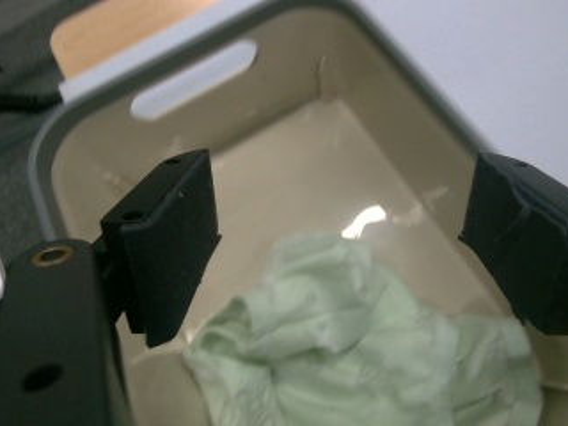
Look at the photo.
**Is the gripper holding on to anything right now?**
No, its black jaws are open and not holding anything.

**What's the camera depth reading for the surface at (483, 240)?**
9.8 centimeters.

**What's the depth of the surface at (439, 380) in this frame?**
18.9 centimeters.

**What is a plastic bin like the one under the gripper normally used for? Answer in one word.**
Storage

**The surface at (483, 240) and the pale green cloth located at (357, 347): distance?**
12.3 centimeters.

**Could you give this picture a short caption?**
Open gripper above a fabric-filled bin

